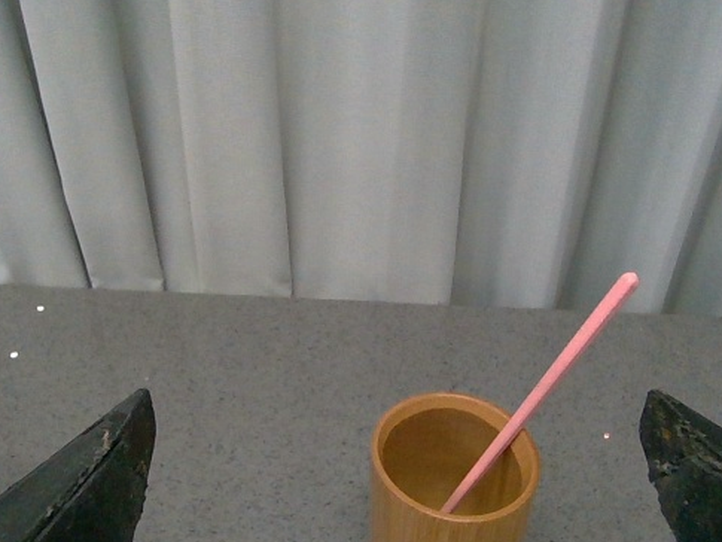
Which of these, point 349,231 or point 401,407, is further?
point 349,231

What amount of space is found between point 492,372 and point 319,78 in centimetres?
30.9

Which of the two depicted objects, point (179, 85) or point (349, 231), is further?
point (349, 231)

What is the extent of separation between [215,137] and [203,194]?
0.061 m

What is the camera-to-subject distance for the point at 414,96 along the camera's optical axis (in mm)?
518

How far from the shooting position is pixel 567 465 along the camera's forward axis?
448mm

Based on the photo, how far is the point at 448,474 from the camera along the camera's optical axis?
0.347 metres

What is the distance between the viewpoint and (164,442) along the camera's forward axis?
1.493ft

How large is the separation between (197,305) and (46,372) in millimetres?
156

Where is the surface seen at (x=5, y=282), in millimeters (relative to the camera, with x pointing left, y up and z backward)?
(399, -13, -644)

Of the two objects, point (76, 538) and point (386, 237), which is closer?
point (76, 538)

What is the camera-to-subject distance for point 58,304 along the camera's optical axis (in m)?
0.610

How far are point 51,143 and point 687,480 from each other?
606 mm

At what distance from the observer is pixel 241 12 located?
0.482m

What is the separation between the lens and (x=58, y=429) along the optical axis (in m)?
0.464

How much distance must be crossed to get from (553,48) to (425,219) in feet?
0.619

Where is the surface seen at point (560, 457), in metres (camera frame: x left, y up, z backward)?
(-0.151, -0.142, -0.455)

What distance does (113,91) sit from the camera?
1.724ft

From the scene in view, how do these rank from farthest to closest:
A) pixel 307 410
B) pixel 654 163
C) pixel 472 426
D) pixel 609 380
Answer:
pixel 654 163 → pixel 609 380 → pixel 307 410 → pixel 472 426

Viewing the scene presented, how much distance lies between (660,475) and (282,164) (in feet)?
1.658

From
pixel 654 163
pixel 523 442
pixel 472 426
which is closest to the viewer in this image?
pixel 523 442

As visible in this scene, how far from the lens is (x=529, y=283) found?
0.634 metres

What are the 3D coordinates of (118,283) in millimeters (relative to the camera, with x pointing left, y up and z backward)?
(264, -14, -634)
